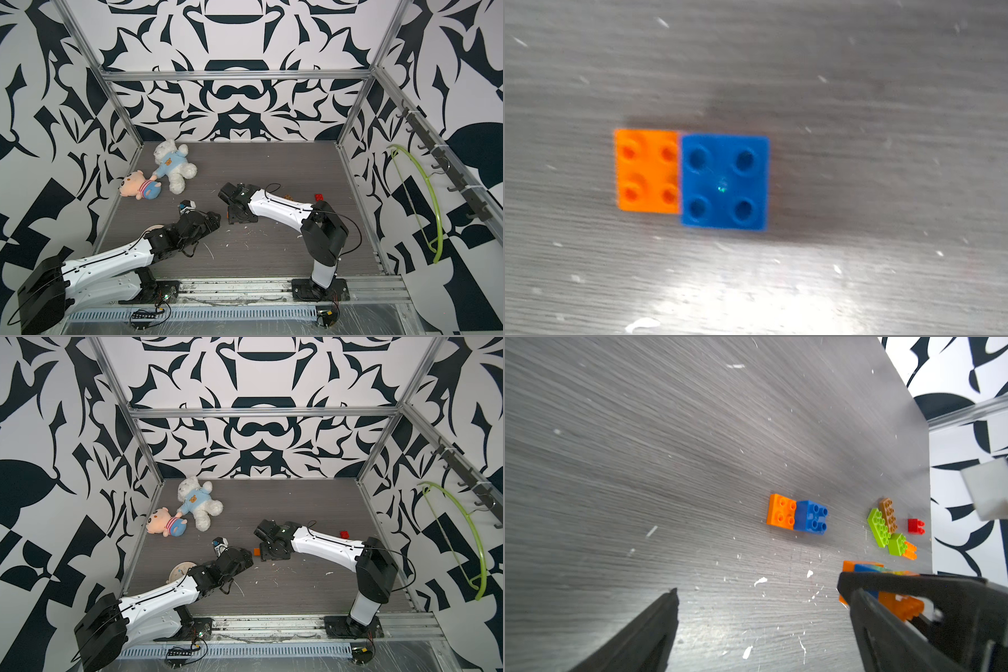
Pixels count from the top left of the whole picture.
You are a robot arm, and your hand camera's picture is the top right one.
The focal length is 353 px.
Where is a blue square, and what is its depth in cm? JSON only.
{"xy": [726, 181], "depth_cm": 12.2}
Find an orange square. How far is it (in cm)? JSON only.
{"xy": [647, 171], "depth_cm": 14.1}
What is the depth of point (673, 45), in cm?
14.3
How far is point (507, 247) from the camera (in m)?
0.167
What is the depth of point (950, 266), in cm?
15.3
